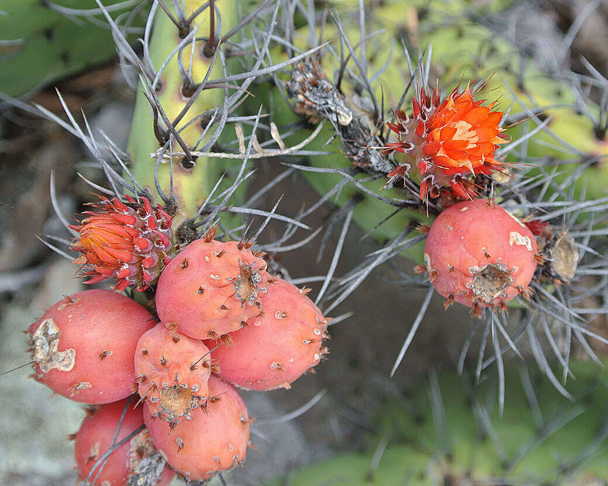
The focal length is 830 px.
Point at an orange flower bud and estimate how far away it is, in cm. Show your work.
Position in the image: (124, 242)
Opposite edges: (74, 249), (171, 234)
Apparent size = sqrt((171 - 74)^2 + (249 - 234)^2) = 98 px
Actual size ≈ 3.0 cm
Distance = focal length * actual size / apparent size = 830 * 3.0 / 98 = 25.4 cm
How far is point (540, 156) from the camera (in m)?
0.344
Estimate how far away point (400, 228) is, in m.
0.311
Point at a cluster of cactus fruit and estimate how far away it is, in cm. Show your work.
Position in the image: (170, 346)
Opposite edges: (77, 400), (282, 279)
Apparent size = sqrt((282 - 77)^2 + (400 - 279)^2) = 238 px
Actual size ≈ 7.2 cm
Distance = focal length * actual size / apparent size = 830 * 7.2 / 238 = 25.1 cm
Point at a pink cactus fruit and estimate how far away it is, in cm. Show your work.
Position in the image: (88, 345)
Opposite edges: (44, 383), (137, 303)
Apparent size = sqrt((137 - 44)^2 + (383 - 303)^2) = 123 px
Actual size ≈ 3.7 cm
Distance = focal length * actual size / apparent size = 830 * 3.7 / 123 = 25.0 cm
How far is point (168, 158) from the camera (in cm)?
27.8
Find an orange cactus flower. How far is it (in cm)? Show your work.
Position in the image: (447, 143)
Opposite edges: (389, 181), (497, 110)
Apparent size = sqrt((497 - 389)^2 + (181 - 110)^2) = 129 px
Actual size ≈ 4.2 cm
Distance = focal length * actual size / apparent size = 830 * 4.2 / 129 = 27.0 cm
